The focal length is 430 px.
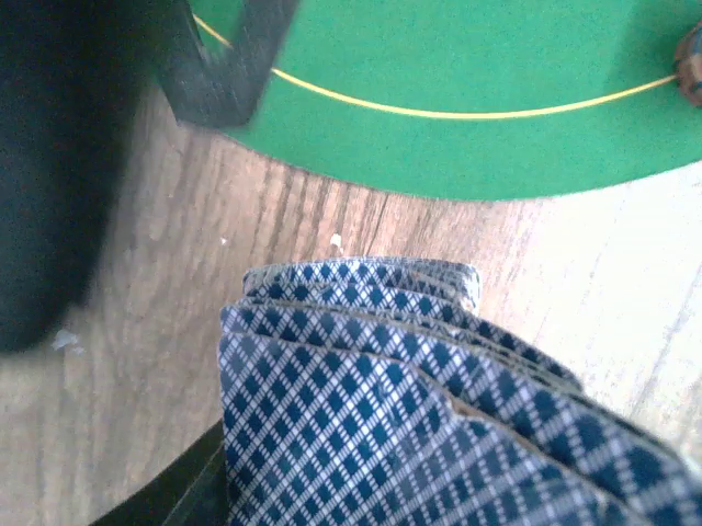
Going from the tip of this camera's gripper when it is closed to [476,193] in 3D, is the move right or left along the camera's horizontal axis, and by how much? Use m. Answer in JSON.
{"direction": "right", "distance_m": 0.053}

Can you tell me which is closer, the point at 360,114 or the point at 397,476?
the point at 397,476

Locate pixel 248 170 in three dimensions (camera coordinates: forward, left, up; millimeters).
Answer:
(207, 52, 46)

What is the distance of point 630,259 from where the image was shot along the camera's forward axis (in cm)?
18.5

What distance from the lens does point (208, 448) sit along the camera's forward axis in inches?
2.74

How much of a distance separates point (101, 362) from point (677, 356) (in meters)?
0.286

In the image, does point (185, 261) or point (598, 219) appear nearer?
point (598, 219)

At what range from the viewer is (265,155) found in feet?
0.668

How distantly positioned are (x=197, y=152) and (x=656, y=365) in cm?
23.4

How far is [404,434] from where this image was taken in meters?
0.062

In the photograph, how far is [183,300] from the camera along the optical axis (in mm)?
222

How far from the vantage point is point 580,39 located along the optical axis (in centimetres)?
17.5

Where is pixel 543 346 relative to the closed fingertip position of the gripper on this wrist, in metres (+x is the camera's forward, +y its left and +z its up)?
(0.101, -0.085, -0.002)

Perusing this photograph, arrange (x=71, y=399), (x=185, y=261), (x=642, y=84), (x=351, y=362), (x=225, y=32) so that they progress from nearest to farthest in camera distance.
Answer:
1. (x=351, y=362)
2. (x=642, y=84)
3. (x=225, y=32)
4. (x=185, y=261)
5. (x=71, y=399)

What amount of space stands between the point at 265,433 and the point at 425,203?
146 mm

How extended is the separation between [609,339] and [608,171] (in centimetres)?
7.4

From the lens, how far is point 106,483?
245mm

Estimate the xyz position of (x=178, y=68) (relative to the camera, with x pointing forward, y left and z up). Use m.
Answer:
(0.088, 0.037, 0.041)

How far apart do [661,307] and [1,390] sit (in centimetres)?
35.0

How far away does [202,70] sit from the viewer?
89 mm

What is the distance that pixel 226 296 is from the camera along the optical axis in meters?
0.217

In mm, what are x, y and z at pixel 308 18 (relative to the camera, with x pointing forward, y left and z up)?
(191, 21, 111)

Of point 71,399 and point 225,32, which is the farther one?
point 71,399

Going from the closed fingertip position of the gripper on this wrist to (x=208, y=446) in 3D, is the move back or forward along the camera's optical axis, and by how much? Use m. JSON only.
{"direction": "back", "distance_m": 0.025}

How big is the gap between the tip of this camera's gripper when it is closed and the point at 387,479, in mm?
32

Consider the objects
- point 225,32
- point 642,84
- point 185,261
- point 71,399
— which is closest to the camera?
point 642,84

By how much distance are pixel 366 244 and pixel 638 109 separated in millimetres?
127
